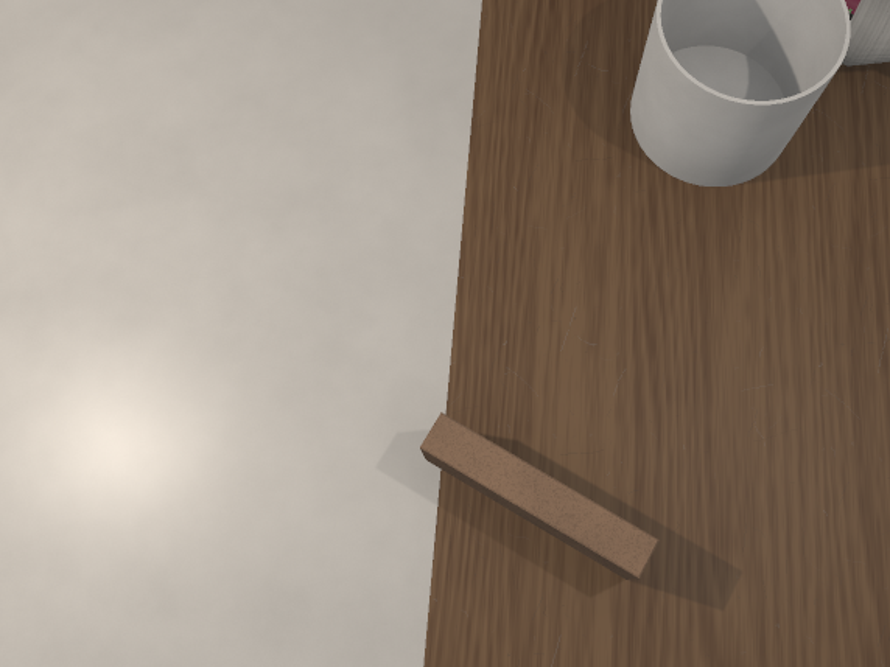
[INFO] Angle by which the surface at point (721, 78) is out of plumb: 90 degrees
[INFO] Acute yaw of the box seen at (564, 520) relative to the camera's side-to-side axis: 31 degrees
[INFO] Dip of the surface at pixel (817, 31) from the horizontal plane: 90 degrees
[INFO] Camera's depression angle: 74 degrees
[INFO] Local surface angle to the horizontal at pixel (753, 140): 90 degrees
